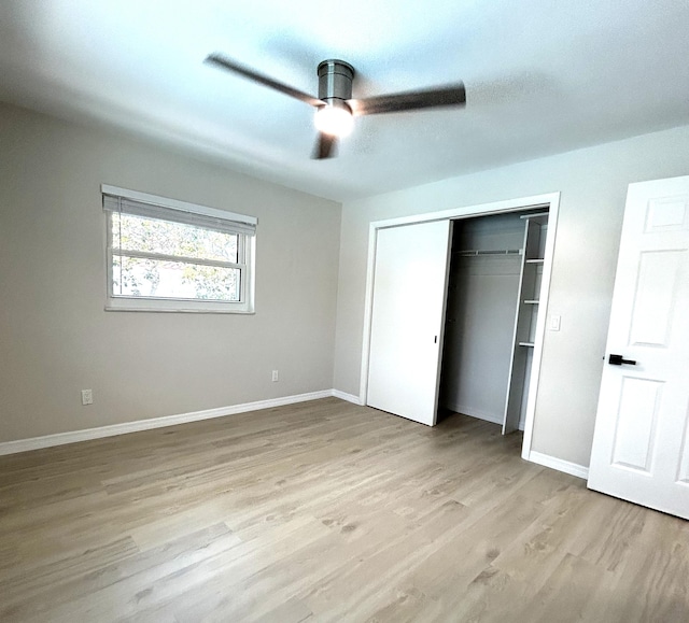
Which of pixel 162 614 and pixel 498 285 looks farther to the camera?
pixel 498 285

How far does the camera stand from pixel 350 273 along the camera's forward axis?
4.32 m

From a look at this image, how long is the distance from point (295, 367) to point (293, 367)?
3 centimetres

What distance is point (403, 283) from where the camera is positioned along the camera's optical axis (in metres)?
3.79

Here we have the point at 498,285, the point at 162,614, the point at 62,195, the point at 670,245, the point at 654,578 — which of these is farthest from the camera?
the point at 498,285

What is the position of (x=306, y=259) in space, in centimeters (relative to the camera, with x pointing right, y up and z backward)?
(-44, 60, -410)

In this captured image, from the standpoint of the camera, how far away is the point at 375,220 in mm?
4043

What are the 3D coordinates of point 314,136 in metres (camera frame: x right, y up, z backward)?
(-0.21, 1.26, -2.54)

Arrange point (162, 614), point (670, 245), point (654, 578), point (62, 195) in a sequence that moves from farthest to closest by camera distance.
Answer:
point (62, 195) → point (670, 245) → point (654, 578) → point (162, 614)

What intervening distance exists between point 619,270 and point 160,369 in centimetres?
363

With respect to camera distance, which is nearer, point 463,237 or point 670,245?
point 670,245

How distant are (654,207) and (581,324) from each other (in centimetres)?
87

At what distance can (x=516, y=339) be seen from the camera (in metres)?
3.33

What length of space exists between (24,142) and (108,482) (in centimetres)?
236

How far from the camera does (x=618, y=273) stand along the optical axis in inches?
91.7

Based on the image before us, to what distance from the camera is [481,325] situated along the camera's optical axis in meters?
3.96

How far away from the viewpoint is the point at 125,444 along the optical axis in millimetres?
2783

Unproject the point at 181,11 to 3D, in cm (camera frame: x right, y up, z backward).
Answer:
(-68, 125, -148)

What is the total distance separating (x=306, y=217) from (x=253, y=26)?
252 cm

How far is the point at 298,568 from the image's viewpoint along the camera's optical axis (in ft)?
5.34

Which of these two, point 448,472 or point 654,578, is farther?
point 448,472

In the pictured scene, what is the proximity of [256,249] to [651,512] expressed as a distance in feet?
12.2

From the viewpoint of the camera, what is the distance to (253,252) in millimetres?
3656
